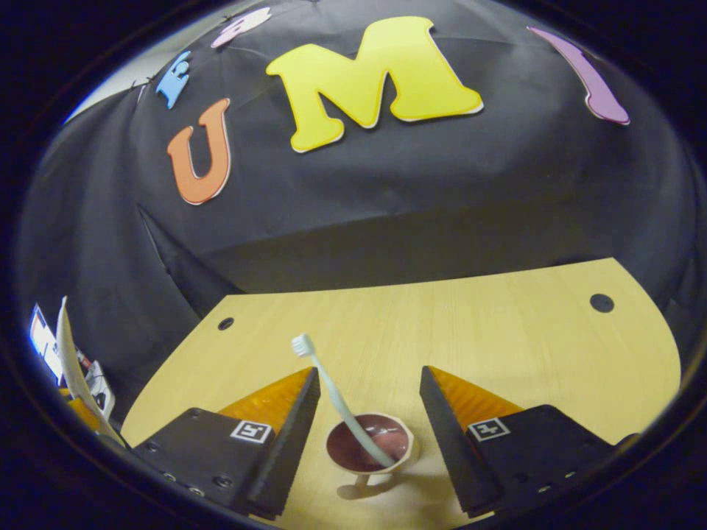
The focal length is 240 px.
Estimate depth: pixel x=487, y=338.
Roughly 30.1 cm.
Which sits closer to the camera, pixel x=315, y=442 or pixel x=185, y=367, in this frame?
Should be pixel x=315, y=442.
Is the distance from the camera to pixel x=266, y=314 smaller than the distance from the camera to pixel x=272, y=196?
Nope.
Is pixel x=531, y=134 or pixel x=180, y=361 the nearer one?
Pixel x=531, y=134 is closest.
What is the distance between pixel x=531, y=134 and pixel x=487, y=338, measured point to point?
It comes to 37.4 cm.
